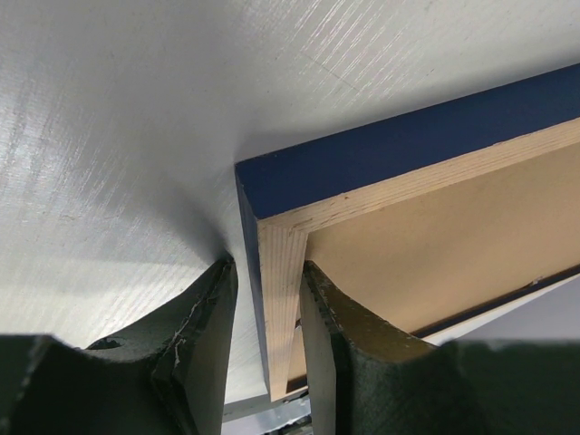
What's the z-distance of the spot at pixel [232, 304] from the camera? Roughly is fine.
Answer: Roughly 13 cm.
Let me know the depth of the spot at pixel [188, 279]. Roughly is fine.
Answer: Roughly 15 cm.
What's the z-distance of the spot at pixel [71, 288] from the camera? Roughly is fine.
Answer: Roughly 12 cm.
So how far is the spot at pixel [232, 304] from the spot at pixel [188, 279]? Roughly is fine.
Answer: Roughly 3 cm.
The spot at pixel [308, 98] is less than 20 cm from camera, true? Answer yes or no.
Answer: Yes.
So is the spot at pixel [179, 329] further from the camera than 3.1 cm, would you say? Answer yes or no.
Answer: Yes.
